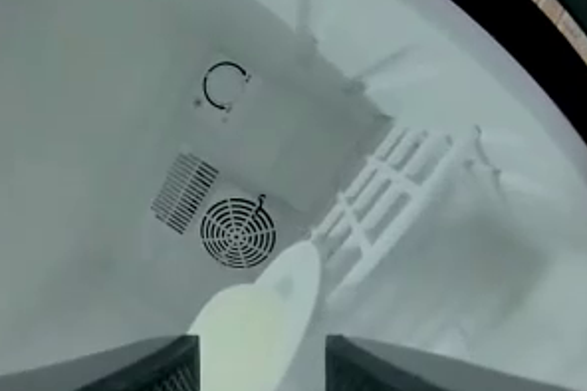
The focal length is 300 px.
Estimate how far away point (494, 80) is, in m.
0.071
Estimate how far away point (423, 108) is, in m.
0.131
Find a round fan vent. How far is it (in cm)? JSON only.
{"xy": [236, 229], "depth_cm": 30.6}
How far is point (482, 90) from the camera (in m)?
0.079
